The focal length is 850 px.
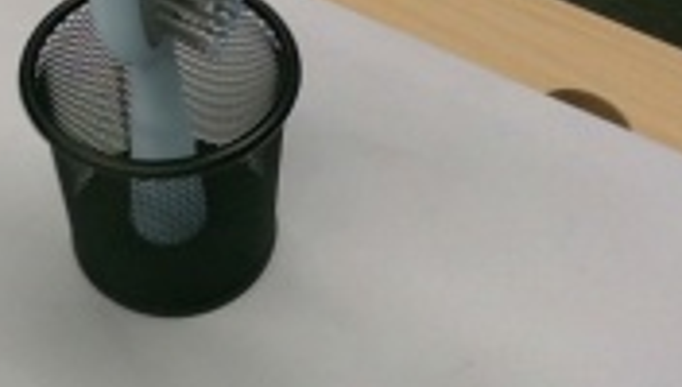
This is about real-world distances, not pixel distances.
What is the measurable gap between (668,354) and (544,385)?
0.052 metres

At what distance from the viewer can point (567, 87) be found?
1.473 feet

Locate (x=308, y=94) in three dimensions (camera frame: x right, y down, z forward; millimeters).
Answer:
(-16, -47, 395)

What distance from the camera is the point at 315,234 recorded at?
0.351 meters

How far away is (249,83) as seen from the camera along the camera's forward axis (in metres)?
0.289

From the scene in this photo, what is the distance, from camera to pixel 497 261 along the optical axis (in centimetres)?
35.4

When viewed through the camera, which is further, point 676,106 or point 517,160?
point 676,106

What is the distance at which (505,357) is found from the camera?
0.331 m

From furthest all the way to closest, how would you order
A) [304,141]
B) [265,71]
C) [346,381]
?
[304,141], [346,381], [265,71]

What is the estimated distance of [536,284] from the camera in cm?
35.0

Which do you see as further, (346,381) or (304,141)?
(304,141)

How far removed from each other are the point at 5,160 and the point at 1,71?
55mm

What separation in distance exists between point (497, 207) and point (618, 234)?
1.98 inches

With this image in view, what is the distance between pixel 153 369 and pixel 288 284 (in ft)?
0.205

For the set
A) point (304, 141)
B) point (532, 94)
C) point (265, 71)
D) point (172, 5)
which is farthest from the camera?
point (532, 94)

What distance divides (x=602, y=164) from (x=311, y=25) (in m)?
0.152

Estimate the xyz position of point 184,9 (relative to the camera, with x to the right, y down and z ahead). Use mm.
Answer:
(-40, -47, 210)

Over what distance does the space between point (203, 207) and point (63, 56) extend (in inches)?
2.87

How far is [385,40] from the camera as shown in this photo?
0.421m

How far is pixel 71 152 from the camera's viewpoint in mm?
243

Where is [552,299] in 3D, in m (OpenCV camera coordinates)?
(0.082, 0.041, 0.348)

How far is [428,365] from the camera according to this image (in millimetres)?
325

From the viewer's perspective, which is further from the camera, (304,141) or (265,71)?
(304,141)
